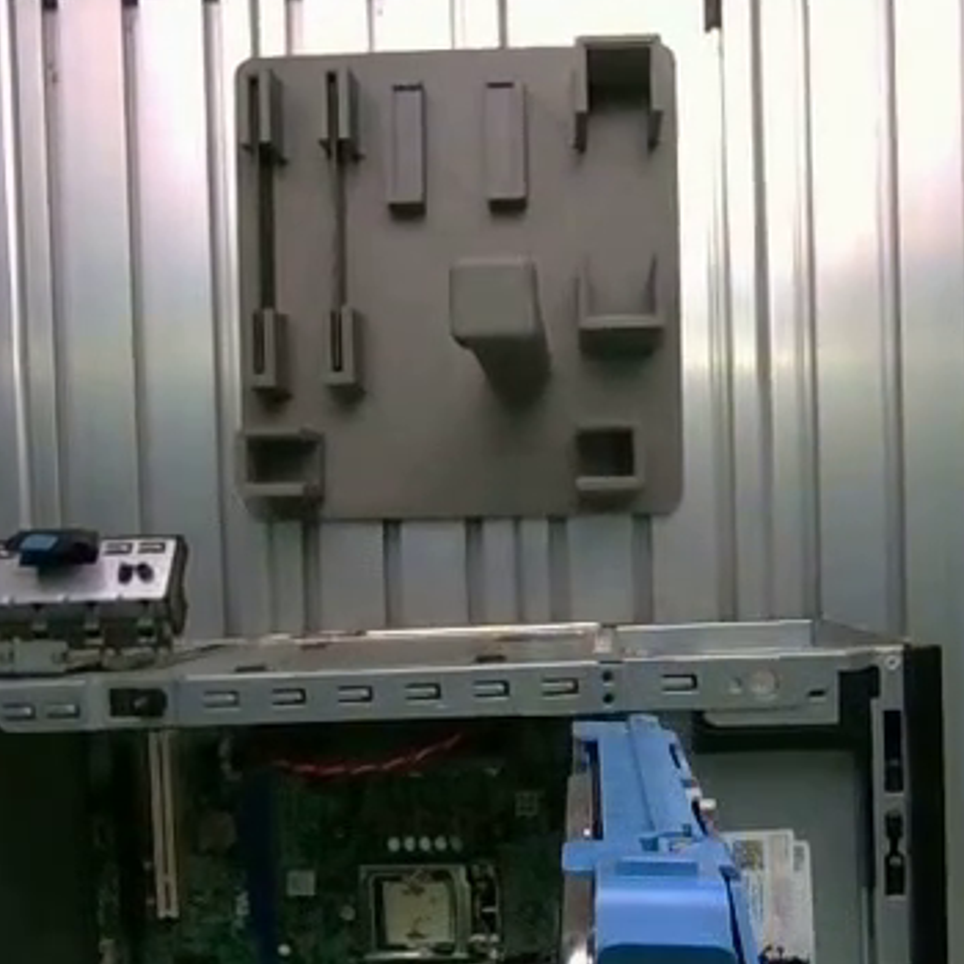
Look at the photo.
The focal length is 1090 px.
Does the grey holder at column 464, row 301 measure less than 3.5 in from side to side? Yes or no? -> no
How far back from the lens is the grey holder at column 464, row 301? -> 0.372 m
